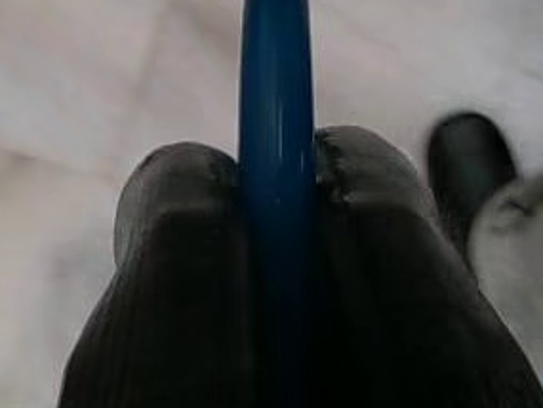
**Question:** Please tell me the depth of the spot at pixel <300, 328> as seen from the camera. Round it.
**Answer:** Roughly 7 cm.

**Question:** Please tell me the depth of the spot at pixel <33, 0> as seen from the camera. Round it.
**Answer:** Roughly 63 cm.

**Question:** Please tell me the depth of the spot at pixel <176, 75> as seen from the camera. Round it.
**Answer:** Roughly 63 cm.

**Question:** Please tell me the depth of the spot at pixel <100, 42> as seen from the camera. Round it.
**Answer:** Roughly 63 cm.

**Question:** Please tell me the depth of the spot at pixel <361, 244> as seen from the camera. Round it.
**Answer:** Roughly 7 cm.

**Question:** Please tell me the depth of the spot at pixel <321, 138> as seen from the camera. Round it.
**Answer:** Roughly 9 cm.

